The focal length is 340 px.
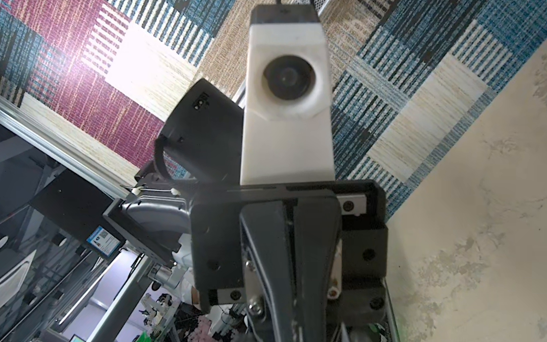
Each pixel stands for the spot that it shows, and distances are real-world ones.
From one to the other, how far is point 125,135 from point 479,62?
2.543 feet

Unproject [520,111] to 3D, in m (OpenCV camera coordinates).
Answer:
(0.394, -0.089, 0.508)

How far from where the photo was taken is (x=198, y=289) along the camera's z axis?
18.3 centimetres

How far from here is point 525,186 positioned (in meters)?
0.42

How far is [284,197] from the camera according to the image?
0.526 ft

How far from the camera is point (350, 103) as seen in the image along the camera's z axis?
0.71 meters

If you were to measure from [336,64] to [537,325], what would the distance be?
1.703 feet

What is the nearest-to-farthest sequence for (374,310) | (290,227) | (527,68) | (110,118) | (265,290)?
(265,290) → (290,227) → (374,310) → (527,68) → (110,118)

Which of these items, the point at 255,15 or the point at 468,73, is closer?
the point at 255,15

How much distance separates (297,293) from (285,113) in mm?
71

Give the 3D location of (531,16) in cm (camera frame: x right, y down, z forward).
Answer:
(48.8, -27.2, 59.3)

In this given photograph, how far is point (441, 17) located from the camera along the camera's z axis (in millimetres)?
620

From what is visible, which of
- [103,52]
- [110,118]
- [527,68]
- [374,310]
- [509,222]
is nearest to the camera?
[374,310]

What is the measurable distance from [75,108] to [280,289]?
829 millimetres

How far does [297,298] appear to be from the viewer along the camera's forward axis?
120 mm

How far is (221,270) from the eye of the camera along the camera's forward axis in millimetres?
179

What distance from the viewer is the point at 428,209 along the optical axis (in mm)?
594

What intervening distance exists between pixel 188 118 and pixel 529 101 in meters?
0.53

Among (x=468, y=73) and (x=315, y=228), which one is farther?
(x=468, y=73)

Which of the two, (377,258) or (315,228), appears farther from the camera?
(377,258)

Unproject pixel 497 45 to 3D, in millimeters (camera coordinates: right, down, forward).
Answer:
(438, -229, 621)

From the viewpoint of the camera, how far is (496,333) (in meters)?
0.36

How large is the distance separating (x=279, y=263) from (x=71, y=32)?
798 mm
